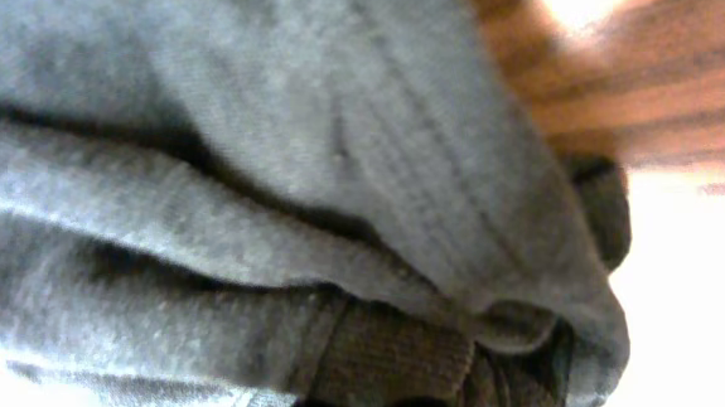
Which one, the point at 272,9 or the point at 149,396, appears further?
the point at 149,396

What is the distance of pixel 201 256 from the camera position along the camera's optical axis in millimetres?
88

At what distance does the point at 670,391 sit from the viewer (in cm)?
9.0

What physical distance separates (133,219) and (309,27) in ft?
0.179

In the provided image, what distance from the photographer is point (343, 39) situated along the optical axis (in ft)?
0.232

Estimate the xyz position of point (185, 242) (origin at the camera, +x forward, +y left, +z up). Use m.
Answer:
(0.086, 0.037, -0.008)

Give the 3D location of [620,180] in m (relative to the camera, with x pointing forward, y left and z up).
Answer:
(0.070, -0.045, 0.004)

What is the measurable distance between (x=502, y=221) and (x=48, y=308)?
102 millimetres

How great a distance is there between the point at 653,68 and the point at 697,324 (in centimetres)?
5.3

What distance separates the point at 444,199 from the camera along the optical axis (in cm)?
7.5

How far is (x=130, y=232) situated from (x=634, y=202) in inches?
3.93

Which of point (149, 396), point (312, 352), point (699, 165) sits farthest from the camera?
point (149, 396)

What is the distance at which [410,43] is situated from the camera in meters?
0.070

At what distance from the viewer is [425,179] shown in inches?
2.98

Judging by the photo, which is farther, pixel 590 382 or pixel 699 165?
pixel 590 382

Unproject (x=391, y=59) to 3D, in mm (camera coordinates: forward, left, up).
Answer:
(71, -5, 25)

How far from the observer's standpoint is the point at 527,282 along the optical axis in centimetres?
7.7

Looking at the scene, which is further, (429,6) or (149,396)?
(149,396)

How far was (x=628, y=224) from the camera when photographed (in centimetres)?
7.3

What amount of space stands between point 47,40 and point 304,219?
63mm

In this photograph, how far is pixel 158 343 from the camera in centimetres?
9.3

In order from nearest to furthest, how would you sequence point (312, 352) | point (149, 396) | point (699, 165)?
point (699, 165) < point (312, 352) < point (149, 396)
